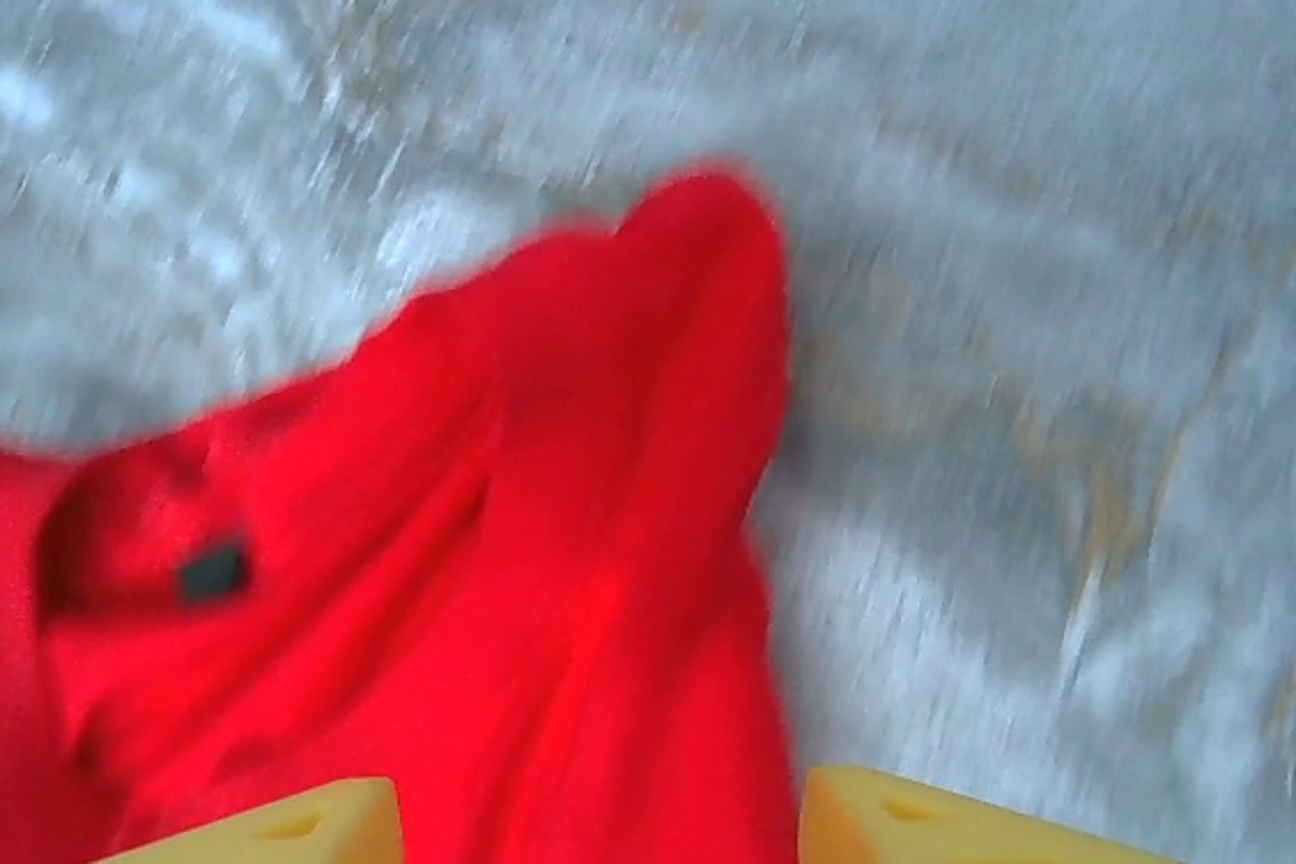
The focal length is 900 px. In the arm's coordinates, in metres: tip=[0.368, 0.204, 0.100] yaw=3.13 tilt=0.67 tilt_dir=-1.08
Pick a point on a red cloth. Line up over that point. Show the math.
Red cloth: pixel (497, 612)
Where the gripper would land: (740, 722)
Offset right in the image ≈ -0.045 m
Offset up in the image ≈ 0.019 m
Image right, in the arm's axes = (cos(yaw), sin(yaw)) = (cos(3.13), sin(3.13)) = (-1.000, 0.012)
Image up, in the arm's axes = (-sin(yaw), cos(yaw)) = (-0.012, -1.000)
Move = offset right × image right + offset up × image up = -0.045 × (-1.000, 0.012) + 0.019 × (-0.012, -1.000) = (0.045, -0.020) m
New position = tip + move = (0.368, 0.204) + (0.045, -0.020) = (0.413, 0.184) m
Length of the move = √(0.045² + (-0.020)²) = 0.049 m
Lined up before the move (within 0.02 m)? 0.049 ≥ 0.02, so no
